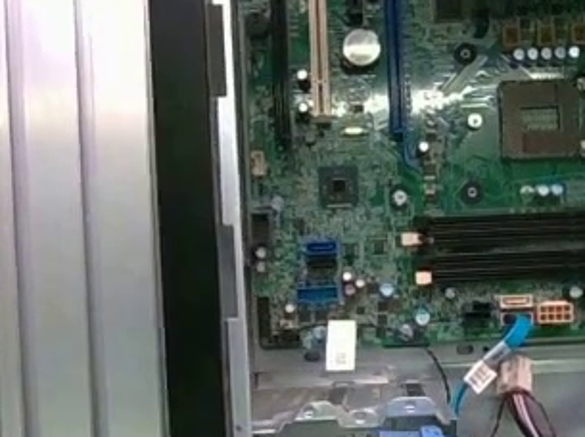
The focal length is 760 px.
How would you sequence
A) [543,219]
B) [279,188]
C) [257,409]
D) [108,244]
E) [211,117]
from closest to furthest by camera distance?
1. [211,117]
2. [257,409]
3. [543,219]
4. [279,188]
5. [108,244]

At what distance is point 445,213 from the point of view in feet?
1.349

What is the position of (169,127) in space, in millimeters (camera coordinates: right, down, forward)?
(-41, -30, 269)

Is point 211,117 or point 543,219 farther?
point 543,219

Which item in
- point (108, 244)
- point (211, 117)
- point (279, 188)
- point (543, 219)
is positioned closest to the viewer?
point (211, 117)

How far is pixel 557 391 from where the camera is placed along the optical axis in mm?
404

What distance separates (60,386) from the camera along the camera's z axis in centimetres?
44.9

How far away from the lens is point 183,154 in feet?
0.878

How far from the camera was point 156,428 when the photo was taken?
440 mm

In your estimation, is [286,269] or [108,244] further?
[108,244]

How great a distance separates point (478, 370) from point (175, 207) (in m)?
0.173

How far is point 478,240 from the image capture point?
40.2cm

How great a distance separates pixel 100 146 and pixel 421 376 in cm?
22.6

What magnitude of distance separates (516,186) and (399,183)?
0.210 ft

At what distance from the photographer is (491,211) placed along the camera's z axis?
0.408 meters

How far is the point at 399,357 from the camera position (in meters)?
0.412

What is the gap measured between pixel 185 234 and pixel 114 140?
211 millimetres

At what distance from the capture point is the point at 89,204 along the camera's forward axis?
1.501 feet

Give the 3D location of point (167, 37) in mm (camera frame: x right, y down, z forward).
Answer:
(-41, -61, 272)

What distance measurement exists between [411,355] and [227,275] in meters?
0.179

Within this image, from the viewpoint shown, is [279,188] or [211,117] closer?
[211,117]

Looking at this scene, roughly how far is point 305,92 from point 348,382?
6.29 inches

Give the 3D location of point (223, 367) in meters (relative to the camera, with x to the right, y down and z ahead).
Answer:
(-0.023, 0.051, 0.260)
